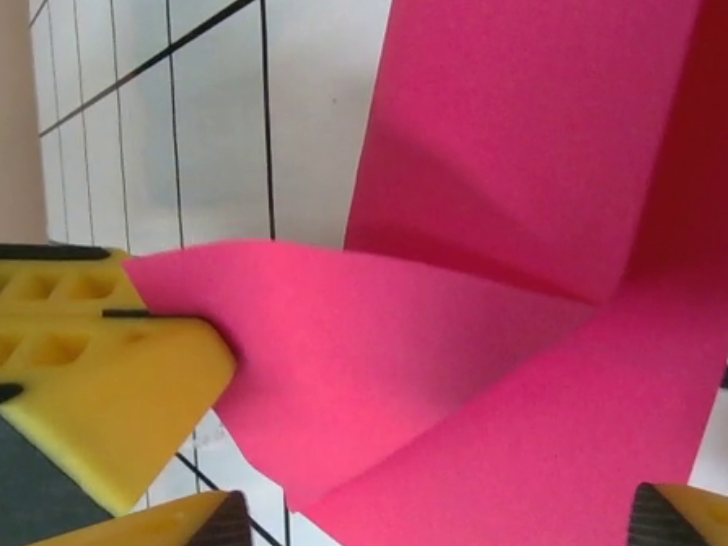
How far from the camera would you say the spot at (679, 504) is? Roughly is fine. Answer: Close to 76 millimeters.
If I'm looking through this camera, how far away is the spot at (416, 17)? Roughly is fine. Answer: Roughly 147 millimeters from the viewpoint.
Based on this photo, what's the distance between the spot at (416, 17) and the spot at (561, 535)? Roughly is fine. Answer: Estimated: 116 millimeters.
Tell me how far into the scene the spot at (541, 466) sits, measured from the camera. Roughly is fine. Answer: Roughly 123 millimeters from the viewpoint.
